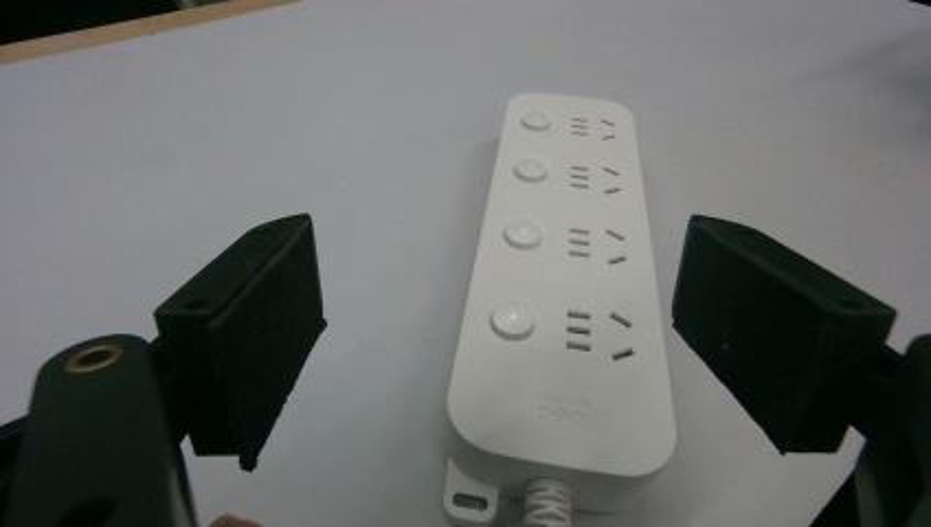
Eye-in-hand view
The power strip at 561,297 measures 6.7 centimeters across.
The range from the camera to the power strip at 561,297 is 16.9 centimeters.
